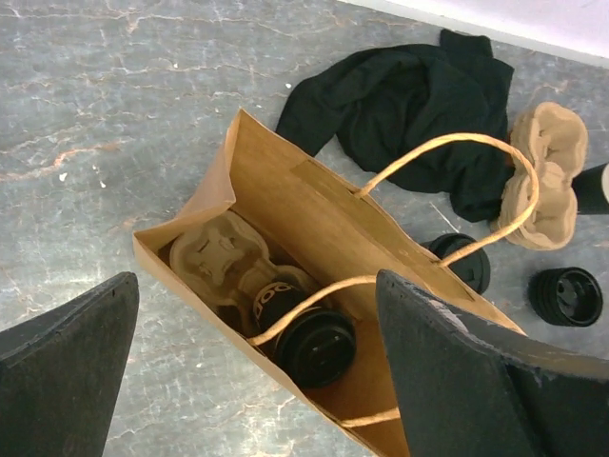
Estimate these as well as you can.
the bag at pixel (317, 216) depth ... 34 cm
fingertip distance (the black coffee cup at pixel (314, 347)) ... 28 cm
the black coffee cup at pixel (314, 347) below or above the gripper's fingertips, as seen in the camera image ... below
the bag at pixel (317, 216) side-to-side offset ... 5 cm right
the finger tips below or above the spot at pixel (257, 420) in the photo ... above
